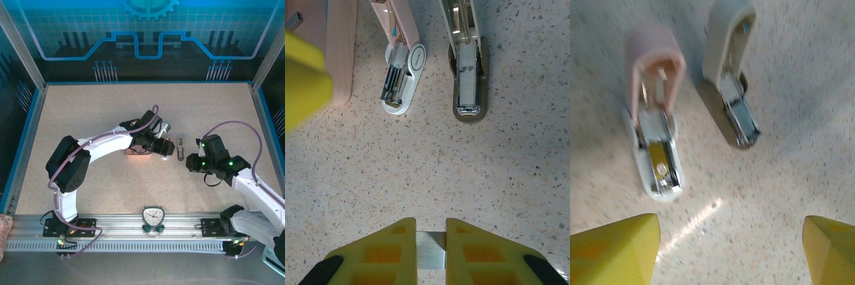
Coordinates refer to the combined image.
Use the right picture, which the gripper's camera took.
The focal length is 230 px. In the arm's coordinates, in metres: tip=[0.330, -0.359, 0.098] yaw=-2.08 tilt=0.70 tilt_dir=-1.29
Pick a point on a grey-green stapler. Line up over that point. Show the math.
Grey-green stapler: at (731, 83)
Spot straight below the gripper: (679, 195)
Error right in the image ≈ 0.036 m
Error up in the image ≈ 0.075 m
Image right, in the arm's axes = (cos(yaw), sin(yaw)) = (cos(-2.08), sin(-2.08)) = (-0.487, -0.873)
Image up, in the arm's axes = (-sin(yaw), cos(yaw)) = (0.873, -0.487)
Move = error right × image right + error up × image up = 0.036 × (-0.487, -0.873) + 0.075 × (0.873, -0.487) = (0.048, -0.068) m
New position = tip + move = (0.330, -0.359) + (0.048, -0.068) = (0.378, -0.427) m
Distance to move = √(0.048² + (-0.068)²) = 0.083 m
Lined up to begin with (within 0.02 m)? 0.083 ≥ 0.02, so no
